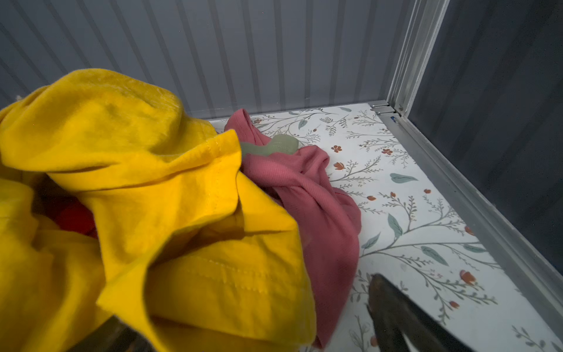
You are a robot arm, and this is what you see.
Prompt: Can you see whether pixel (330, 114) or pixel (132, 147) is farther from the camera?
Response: pixel (330, 114)

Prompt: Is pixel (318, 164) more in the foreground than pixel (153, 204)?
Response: nope

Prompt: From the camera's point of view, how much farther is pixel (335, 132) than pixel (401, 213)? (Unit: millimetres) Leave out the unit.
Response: 127

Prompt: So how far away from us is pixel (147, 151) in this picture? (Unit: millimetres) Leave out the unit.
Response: 136

